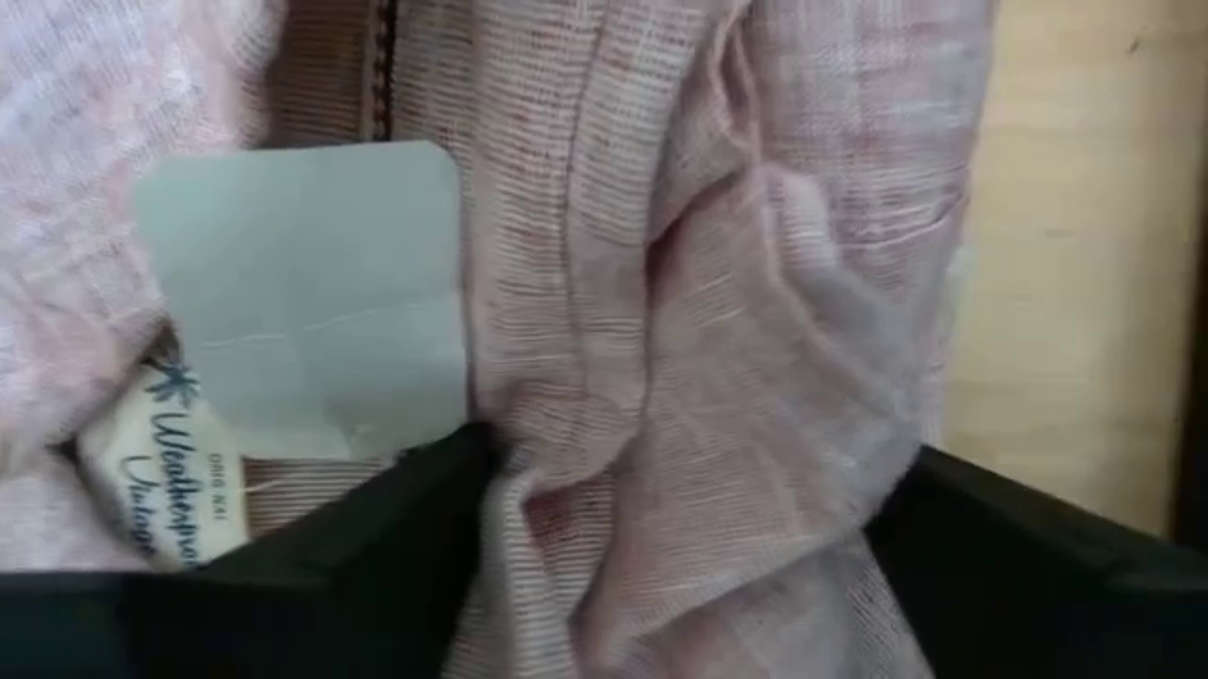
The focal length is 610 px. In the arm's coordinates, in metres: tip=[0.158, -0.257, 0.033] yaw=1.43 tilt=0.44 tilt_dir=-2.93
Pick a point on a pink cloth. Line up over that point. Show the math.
Pink cloth: at (718, 283)
Going straight down, the gripper lands at: (665, 446)
Gap right in the picture ≈ 0.009 m
Gap up in the picture ≈ 0.025 m
Picture right, in the arm's axes = (cos(yaw), sin(yaw)) = (cos(1.43), sin(1.43)) = (0.140, 0.990)
Picture up, in the arm's axes = (-sin(yaw), cos(yaw)) = (-0.990, 0.140)
Move = gap right × picture right + gap up × picture up = 0.009 × (0.140, 0.990) + 0.025 × (-0.990, 0.140) = (-0.023, 0.012) m
Target = tip + move = (0.158, -0.257) + (-0.023, 0.012) = (0.135, -0.245) m
Length of the move = √((-0.023)² + 0.012²) = 0.026 m
Lined up already (within 0.02 m)? 0.026 ≥ 0.02, so no
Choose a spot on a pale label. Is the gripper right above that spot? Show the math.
Pale label: at (302, 283)
Going straight down, the gripper lands at: (665, 446)
Gap right in the picture ≈ -0.054 m
Gap up in the picture ≈ 0.028 m
Picture right, in the arm's axes = (cos(yaw), sin(yaw)) = (cos(1.43), sin(1.43)) = (0.140, 0.990)
Picture up, in the arm's axes = (-sin(yaw), cos(yaw)) = (-0.990, 0.140)
Move = gap right × picture right + gap up × picture up = -0.054 × (0.140, 0.990) + 0.028 × (-0.990, 0.140) = (-0.035, -0.050) m
Target = tip + move = (0.158, -0.257) + (-0.035, -0.050) = (0.123, -0.307) m
Length of the move = √((-0.035)² + (-0.050)²) = 0.061 m
Lined up (within 0.02 m)? 0.061 ≥ 0.02, so no
